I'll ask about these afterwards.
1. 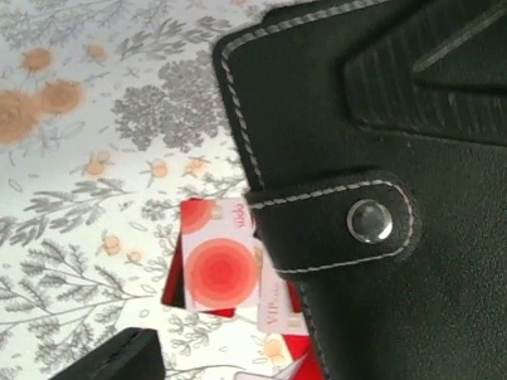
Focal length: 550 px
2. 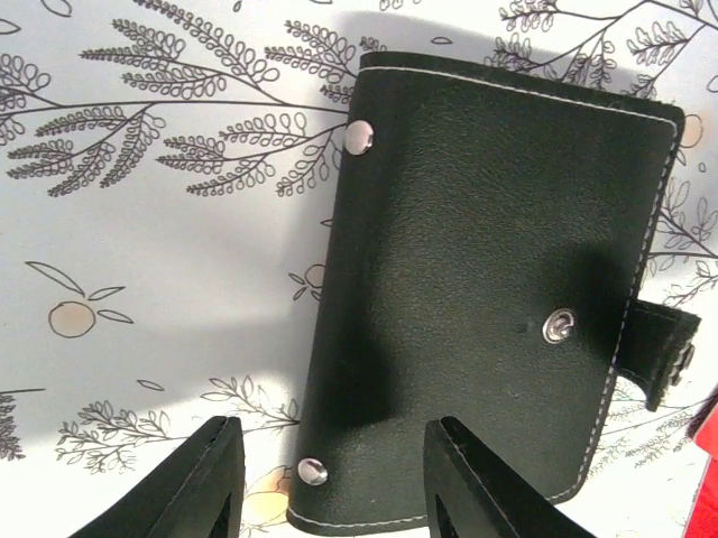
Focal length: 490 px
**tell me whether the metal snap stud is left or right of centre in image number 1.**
right

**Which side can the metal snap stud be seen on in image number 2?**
right

